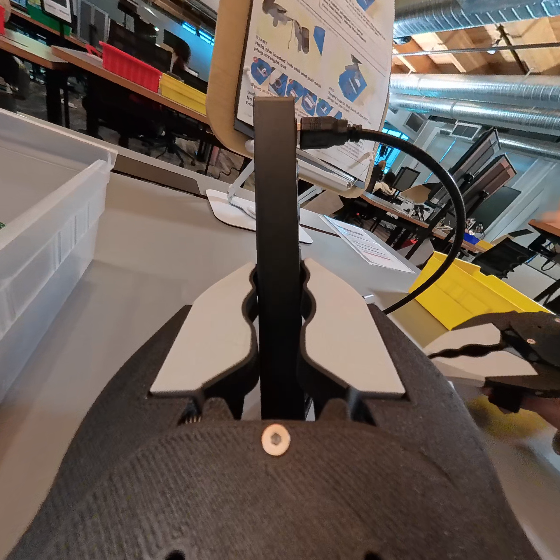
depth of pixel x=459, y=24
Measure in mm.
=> 2643 mm.
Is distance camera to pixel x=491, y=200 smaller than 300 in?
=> Yes.
